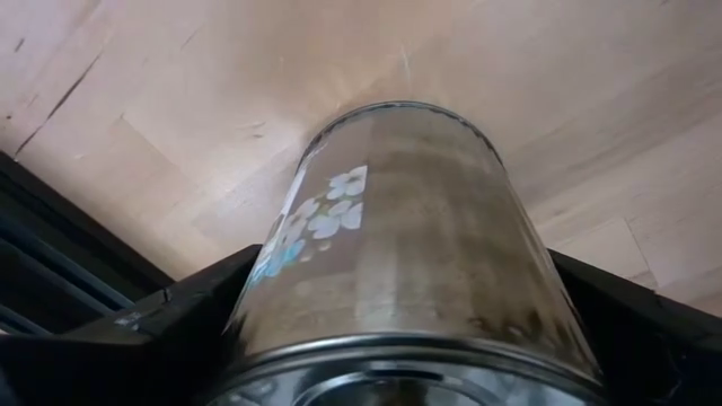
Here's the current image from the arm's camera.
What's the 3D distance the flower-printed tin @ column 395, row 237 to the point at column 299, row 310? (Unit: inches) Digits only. 0.9
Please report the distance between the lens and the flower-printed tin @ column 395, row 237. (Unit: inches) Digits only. 2.9
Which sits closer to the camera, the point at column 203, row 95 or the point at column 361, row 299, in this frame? point at column 361, row 299
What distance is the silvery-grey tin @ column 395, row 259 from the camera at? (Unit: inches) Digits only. 2.7
